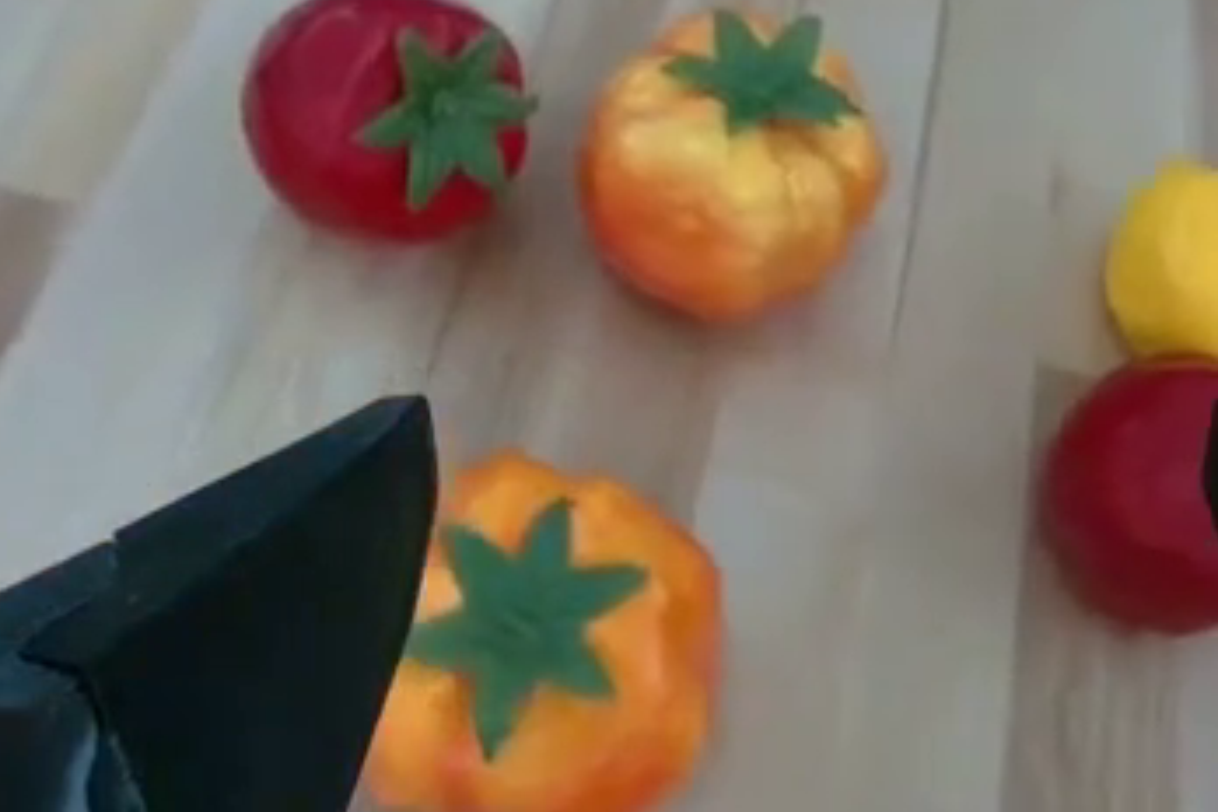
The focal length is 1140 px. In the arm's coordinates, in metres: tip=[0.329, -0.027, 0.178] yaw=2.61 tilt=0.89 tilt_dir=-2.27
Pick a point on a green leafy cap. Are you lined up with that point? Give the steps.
Green leafy cap: pixel (509, 642)
Spot straight below the gripper: (641, 674)
Offset right in the picture ≈ -0.025 m
Offset up in the picture ≈ 0.005 m
Picture right, in the arm's axes = (cos(yaw), sin(yaw)) = (cos(2.61), sin(2.61)) = (-0.862, 0.507)
Picture up, in the arm's axes = (-sin(yaw), cos(yaw)) = (-0.507, -0.862)
Move = offset right × picture right + offset up × picture up = -0.025 × (-0.862, 0.507) + 0.005 × (-0.507, -0.862) = (0.019, -0.017) m
Goal = tip + move = (0.329, -0.027) + (0.019, -0.017) = (0.348, -0.044) m
Length of the move = √(0.019² + (-0.017)²) = 0.025 m
Lined up (within 0.02 m)? 0.025 ≥ 0.02, so no
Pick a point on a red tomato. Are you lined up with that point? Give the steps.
Red tomato: pixel (383, 103)
Spot straight below the gripper: (641, 674)
Offset right in the picture ≈ -0.065 m
Offset up in the picture ≈ 0.120 m
Picture right, in the arm's axes = (cos(yaw), sin(yaw)) = (cos(2.61), sin(2.61)) = (-0.862, 0.507)
Picture up, in the arm's axes = (-sin(yaw), cos(yaw)) = (-0.507, -0.862)
Move = offset right × picture right + offset up × picture up = -0.065 × (-0.862, 0.507) + 0.120 × (-0.507, -0.862) = (-0.005, -0.136) m
Goal = tip + move = (0.329, -0.027) + (-0.005, -0.136) = (0.324, -0.163) m
Length of the move = √((-0.005)² + (-0.136)²) = 0.136 m
Lined up (within 0.02 m)? 0.136 ≥ 0.02, so no
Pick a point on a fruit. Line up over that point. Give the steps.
Fruit: pixel (733, 159)
Spot straight below the gripper: (641, 674)
Offset right in the picture ≈ 0.016 m
Offset up in the picture ≈ 0.114 m
Picture right, in the arm's axes = (cos(yaw), sin(yaw)) = (cos(2.61), sin(2.61)) = (-0.862, 0.507)
Picture up, in the arm's axes = (-sin(yaw), cos(yaw)) = (-0.507, -0.862)
Move = offset right × picture right + offset up × picture up = 0.016 × (-0.862, 0.507) + 0.114 × (-0.507, -0.862) = (-0.072, -0.090) m
Goal = tip + move = (0.329, -0.027) + (-0.072, -0.090) = (0.257, -0.117) m
Length of the move = √((-0.072)² + (-0.090)²) = 0.115 m
Already lined up (within 0.02 m)? 0.115 ≥ 0.02, so no
